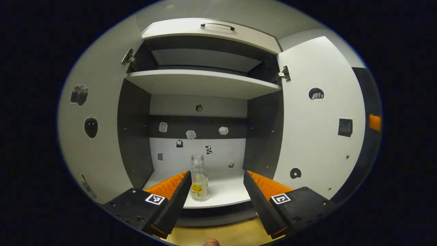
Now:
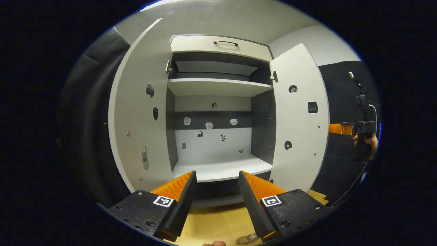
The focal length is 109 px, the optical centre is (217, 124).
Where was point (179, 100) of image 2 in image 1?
[154, 101]
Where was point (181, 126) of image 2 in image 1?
[156, 134]
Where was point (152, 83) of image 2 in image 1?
[87, 84]
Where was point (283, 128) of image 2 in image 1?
[292, 149]
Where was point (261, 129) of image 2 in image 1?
[258, 141]
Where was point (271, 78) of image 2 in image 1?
[280, 75]
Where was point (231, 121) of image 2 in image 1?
[220, 129]
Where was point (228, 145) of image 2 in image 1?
[214, 158]
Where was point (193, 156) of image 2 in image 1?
[172, 170]
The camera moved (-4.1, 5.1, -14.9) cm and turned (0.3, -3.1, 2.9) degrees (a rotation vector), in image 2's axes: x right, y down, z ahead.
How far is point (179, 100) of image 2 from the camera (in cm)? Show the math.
In image 1: (154, 101)
Lens distortion: too large to triangulate
Depth by eye: about 59.8 cm
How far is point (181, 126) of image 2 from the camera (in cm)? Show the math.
In image 1: (156, 134)
Lens distortion: too large to triangulate
Depth by eye: about 60.7 cm
